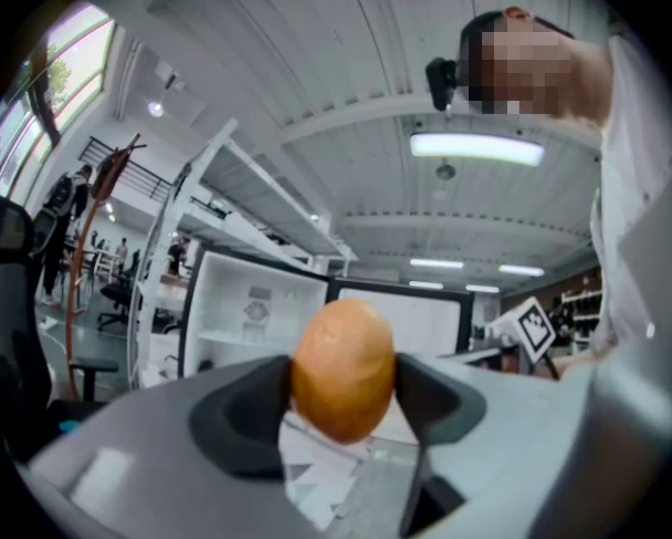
What's the distance from my viewpoint to the surface at (x=305, y=193)?
(1) 7.3 ft
(2) 16.1 ft

(1)

Please tell me whether the surface at (x=315, y=266) or the surface at (x=465, y=386) is farther from the camera.
(1) the surface at (x=315, y=266)
(2) the surface at (x=465, y=386)

(1)

So how far away from us is the surface at (x=410, y=413) in this picture?
(1) 0.1 ft
(2) 0.2 ft

(2)

What's the depth to the surface at (x=239, y=360)?
(1) 3.6 ft
(2) 1.8 ft

(2)

Who is nearer to the camera, the surface at (x=296, y=122) or the surface at (x=439, y=279)?
(1) the surface at (x=296, y=122)
(2) the surface at (x=439, y=279)

(1)

